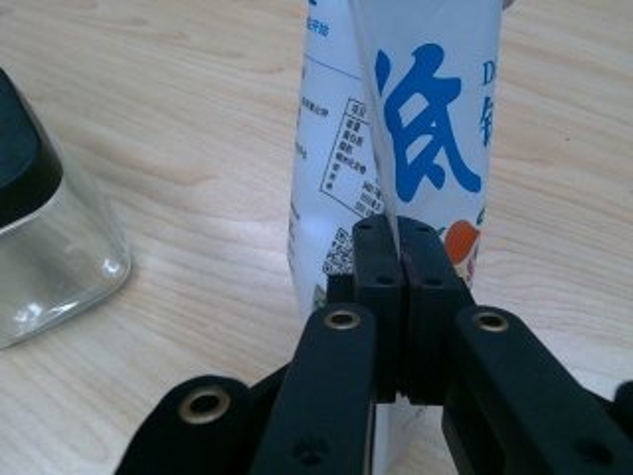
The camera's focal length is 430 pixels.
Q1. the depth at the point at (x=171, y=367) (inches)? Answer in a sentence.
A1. In camera coordinates, the point at (x=171, y=367) has a depth of 7.4 inches.

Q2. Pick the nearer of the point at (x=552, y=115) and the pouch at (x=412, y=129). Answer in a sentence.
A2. Out of the point at (x=552, y=115) and the pouch at (x=412, y=129), closest to the camera is the pouch at (x=412, y=129).

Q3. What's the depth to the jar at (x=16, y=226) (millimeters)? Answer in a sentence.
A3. The jar at (x=16, y=226) sits 152 millimeters from the camera.

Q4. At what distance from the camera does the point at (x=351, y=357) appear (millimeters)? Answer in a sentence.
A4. From the viewpoint of this photo, the point at (x=351, y=357) is 64 millimeters away.

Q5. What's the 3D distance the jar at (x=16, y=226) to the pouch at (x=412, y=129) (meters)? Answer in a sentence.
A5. As the crow flies, the jar at (x=16, y=226) to the pouch at (x=412, y=129) is 0.134 meters.

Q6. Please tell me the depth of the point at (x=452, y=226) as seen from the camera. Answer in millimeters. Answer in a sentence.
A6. The point at (x=452, y=226) lies at roughly 128 millimeters from the camera.

